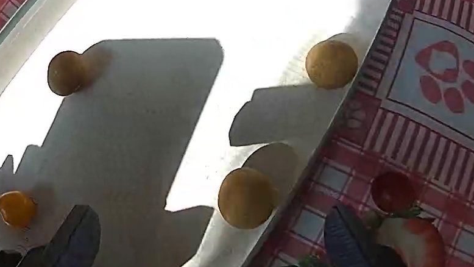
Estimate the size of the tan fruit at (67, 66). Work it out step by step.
Actual size ≈ 2.7 cm
Edge pixels: (67, 50), (67, 95)
Size in pixels = 95 - 50 = 45 px
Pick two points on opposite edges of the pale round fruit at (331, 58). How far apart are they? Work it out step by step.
Actual size ≈ 2.5 cm
Edge pixels: (331, 39), (331, 88)
Size in pixels = 88 - 39 = 49 px
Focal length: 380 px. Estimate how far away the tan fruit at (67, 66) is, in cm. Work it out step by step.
Distance from the camera = focal length · actual size / size in pixels = 380 · 2.7 / 45 = 22.8 cm
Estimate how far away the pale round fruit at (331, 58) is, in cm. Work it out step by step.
Distance from the camera = focal length · actual size / size in pixels = 380 · 2.5 / 49 = 19.4 cm
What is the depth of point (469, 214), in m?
0.150
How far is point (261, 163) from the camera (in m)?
0.183
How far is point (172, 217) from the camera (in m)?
0.181
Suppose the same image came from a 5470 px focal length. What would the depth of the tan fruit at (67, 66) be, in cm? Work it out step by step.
Distance from the camera = focal length · actual size / size in pixels = 5470 · 2.7 / 45 = 328.2 cm
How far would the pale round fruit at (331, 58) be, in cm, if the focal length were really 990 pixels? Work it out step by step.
Distance from the camera = focal length · actual size / size in pixels = 990 · 2.5 / 49 = 50.5 cm
